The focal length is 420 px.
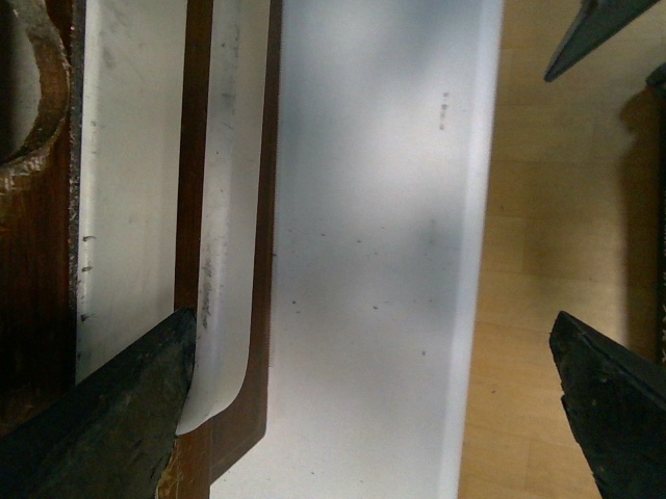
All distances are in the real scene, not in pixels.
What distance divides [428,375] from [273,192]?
0.143 m

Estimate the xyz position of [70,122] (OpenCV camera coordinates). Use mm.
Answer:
(-54, -27, 85)

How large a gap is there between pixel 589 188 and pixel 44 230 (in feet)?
3.141

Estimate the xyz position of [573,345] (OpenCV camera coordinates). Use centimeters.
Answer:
(5.3, 2.0, 9.0)

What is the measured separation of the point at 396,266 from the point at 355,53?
128 millimetres

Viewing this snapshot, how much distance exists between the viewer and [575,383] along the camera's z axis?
0.089 m

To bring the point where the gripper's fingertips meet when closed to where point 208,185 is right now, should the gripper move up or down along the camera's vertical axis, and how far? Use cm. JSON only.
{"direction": "up", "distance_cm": 3.5}

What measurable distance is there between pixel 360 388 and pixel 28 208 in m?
0.205

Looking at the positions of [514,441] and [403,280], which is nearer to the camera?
[403,280]

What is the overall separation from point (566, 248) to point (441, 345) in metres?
0.745

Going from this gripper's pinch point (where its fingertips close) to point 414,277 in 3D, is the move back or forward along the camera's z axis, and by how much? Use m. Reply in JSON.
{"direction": "forward", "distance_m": 0.135}

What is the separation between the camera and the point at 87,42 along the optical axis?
8.4 cm

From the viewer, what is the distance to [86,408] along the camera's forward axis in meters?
0.068

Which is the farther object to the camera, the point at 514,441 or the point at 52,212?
the point at 514,441

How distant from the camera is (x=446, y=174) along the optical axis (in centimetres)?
22.8

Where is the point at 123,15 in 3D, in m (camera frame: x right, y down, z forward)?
(-0.044, -0.051, 0.087)

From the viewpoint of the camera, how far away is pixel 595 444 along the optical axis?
3.27 inches

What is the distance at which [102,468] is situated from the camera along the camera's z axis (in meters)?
0.067

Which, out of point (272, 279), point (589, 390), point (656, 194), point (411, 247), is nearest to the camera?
point (589, 390)

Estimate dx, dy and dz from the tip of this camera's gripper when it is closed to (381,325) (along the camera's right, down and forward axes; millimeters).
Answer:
(18, 23, 142)

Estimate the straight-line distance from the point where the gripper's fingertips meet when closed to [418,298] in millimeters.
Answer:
140

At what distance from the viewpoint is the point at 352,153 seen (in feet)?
0.809

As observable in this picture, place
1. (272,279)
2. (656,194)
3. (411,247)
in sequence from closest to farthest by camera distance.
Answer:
(411,247), (272,279), (656,194)

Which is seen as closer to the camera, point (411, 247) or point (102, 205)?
point (102, 205)

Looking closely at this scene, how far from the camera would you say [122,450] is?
0.072 metres

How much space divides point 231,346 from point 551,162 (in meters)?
0.916

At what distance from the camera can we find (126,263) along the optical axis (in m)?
0.094
